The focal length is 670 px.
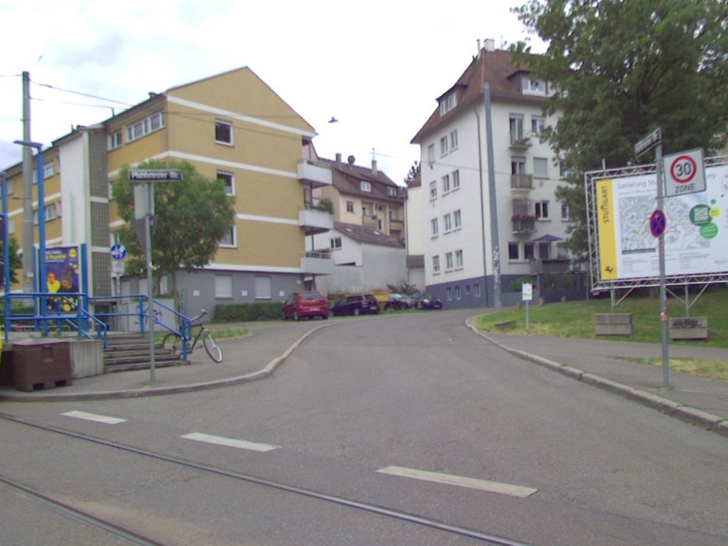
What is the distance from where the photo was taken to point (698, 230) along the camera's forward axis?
1944cm

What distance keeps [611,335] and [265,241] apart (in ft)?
76.3

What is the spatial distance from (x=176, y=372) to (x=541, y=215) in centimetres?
3780

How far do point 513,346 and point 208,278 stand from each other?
860 inches

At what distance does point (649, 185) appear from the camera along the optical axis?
20.1 meters

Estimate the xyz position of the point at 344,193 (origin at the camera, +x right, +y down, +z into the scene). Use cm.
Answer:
(-199, -796, 7043)

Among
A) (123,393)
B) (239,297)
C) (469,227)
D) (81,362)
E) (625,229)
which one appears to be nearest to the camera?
(123,393)

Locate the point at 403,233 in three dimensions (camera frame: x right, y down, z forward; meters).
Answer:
(3.87, -3.64, 64.03)

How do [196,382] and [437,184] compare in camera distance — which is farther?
[437,184]

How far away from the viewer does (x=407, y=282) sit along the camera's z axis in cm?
5769

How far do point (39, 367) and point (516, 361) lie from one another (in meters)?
9.79

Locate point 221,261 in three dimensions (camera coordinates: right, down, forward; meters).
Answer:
(-7.61, -0.56, 36.41)

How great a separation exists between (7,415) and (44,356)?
1.90 m

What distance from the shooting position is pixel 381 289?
5608 cm

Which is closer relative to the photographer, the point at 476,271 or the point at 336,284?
the point at 476,271

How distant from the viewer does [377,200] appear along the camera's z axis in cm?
7459

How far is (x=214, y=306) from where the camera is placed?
1421 inches

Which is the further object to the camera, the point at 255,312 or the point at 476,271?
the point at 476,271

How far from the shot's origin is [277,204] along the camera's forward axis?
39668 mm

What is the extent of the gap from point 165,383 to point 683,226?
50.5 feet

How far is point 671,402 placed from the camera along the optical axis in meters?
8.51

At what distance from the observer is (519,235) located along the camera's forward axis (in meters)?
45.3

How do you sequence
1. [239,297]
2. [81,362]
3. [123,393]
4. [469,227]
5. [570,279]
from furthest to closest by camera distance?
1. [469,227]
2. [570,279]
3. [239,297]
4. [81,362]
5. [123,393]
